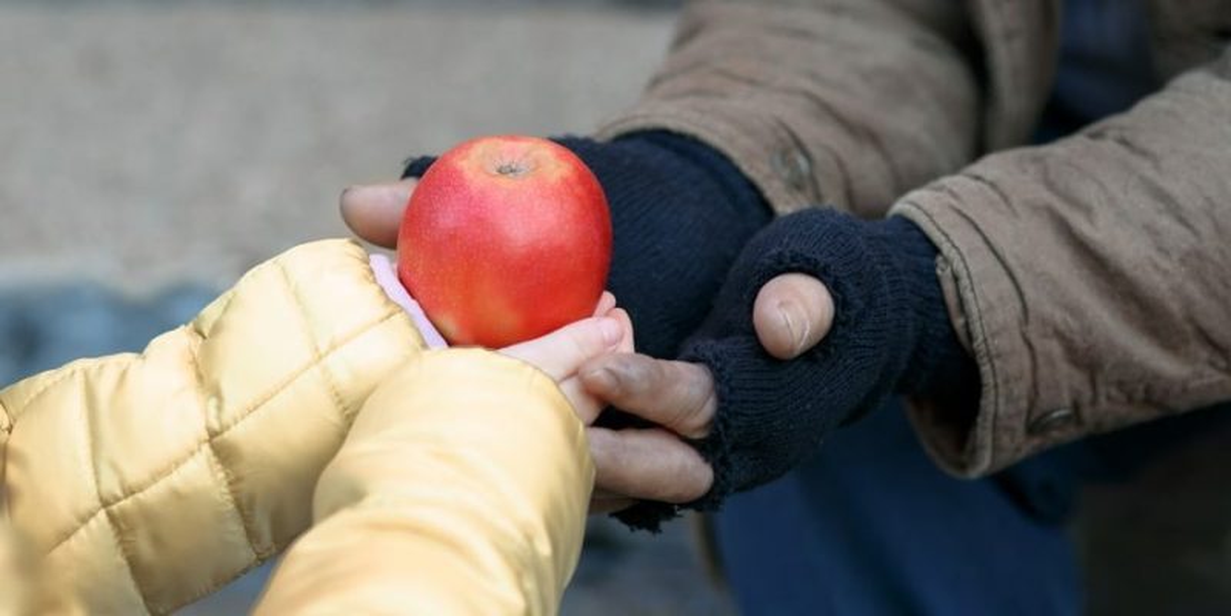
> More than 0.14m wide: is that true of the red apple?
No.
> What's the depth to the red apple?
Approx. 0.859m.
